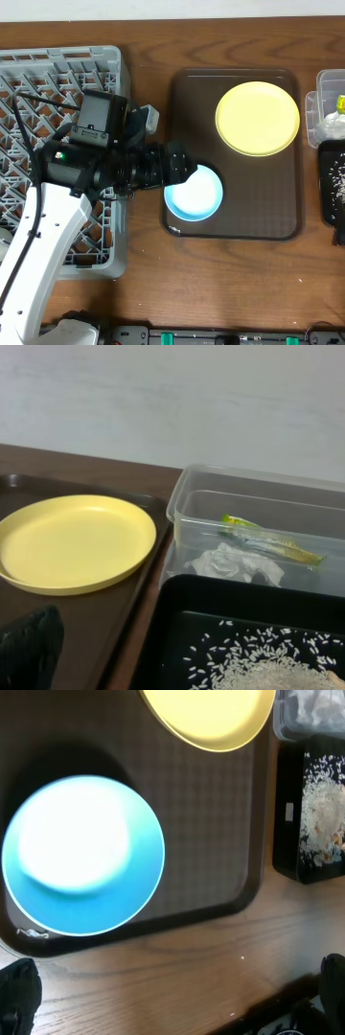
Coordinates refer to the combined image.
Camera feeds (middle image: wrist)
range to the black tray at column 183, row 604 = 30.8 cm
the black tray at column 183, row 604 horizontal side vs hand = Left
